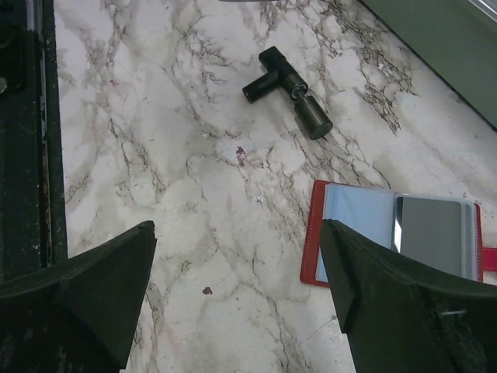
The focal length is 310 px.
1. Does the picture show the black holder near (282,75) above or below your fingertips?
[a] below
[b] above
b
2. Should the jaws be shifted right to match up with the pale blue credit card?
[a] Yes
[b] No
a
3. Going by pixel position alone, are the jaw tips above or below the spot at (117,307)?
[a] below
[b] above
b
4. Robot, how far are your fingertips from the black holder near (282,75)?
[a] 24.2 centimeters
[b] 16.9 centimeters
a
